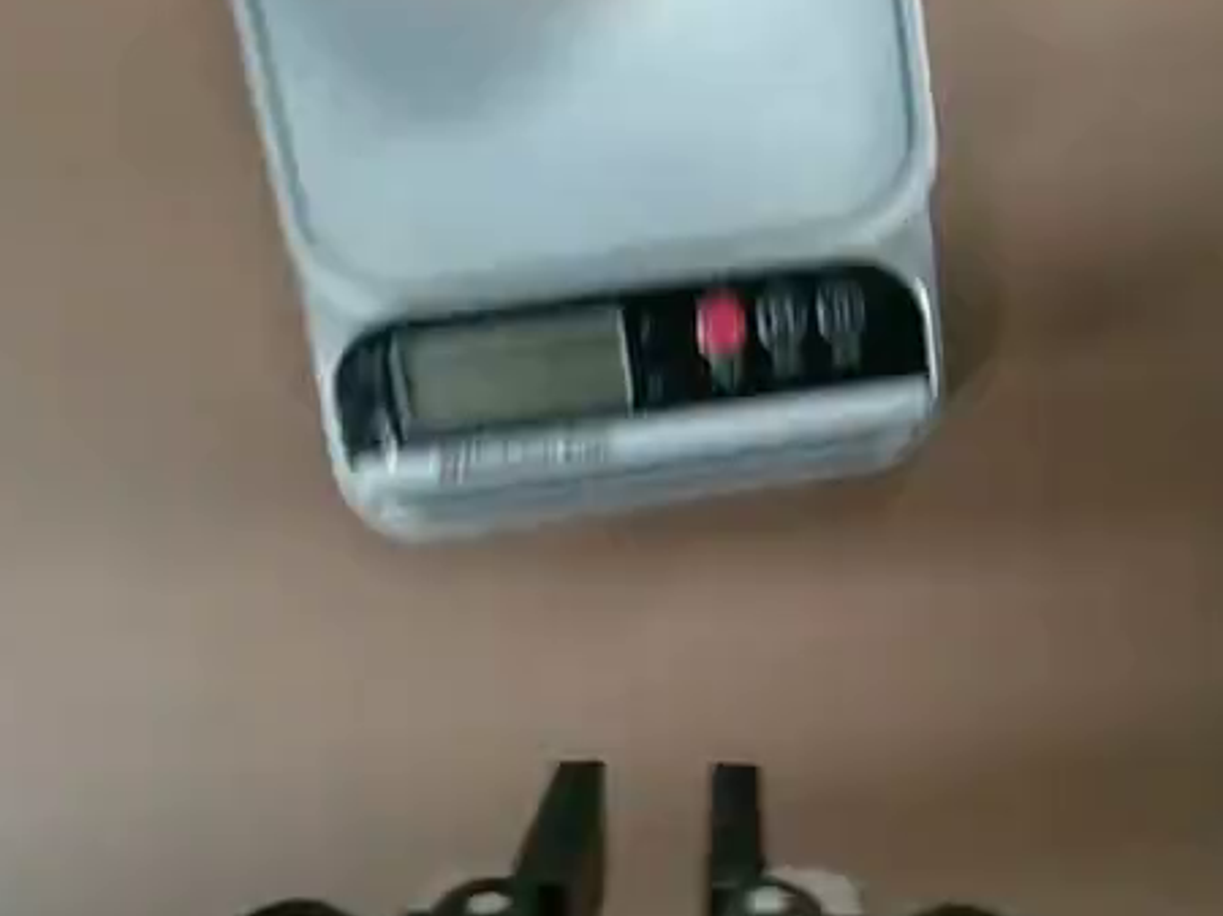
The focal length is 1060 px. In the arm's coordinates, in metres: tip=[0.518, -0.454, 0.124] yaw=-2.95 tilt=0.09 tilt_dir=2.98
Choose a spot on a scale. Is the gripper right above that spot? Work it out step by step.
Scale: at (588, 69)
Spot straight below the gripper: (652, 589)
Offset right in the image ≈ -0.013 m
Offset up in the image ≈ 0.127 m
Image right, in the arm's axes = (cos(yaw), sin(yaw)) = (cos(-2.95), sin(-2.95)) = (-0.982, -0.190)
Image up, in the arm's axes = (-sin(yaw), cos(yaw)) = (0.190, -0.982)
Move = offset right × image right + offset up × image up = -0.013 × (-0.982, -0.190) + 0.127 × (0.190, -0.982) = (0.037, -0.122) m
Goal = tip + move = (0.518, -0.454) + (0.037, -0.122) = (0.555, -0.576) m
Length of the move = √(0.037² + (-0.122)²) = 0.127 m
Lined up (within 0.02 m)? 0.127 ≥ 0.02, so no
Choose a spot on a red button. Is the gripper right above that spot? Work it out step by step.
Red button: at (721, 327)
Spot straight below the gripper: (652, 589)
Offset right in the image ≈ 0.017 m
Offset up in the image ≈ 0.071 m
Image right, in the arm's axes = (cos(yaw), sin(yaw)) = (cos(-2.95), sin(-2.95)) = (-0.982, -0.190)
Image up, in the arm's axes = (-sin(yaw), cos(yaw)) = (0.190, -0.982)
Move = offset right × image right + offset up × image up = 0.017 × (-0.982, -0.190) + 0.071 × (0.190, -0.982) = (-0.003, -0.073) m
Goal = tip + move = (0.518, -0.454) + (-0.003, -0.073) = (0.515, -0.527) m
Length of the move = √((-0.003)² + (-0.073)²) = 0.073 m
Lined up (within 0.02 m)? 0.073 ≥ 0.02, so no
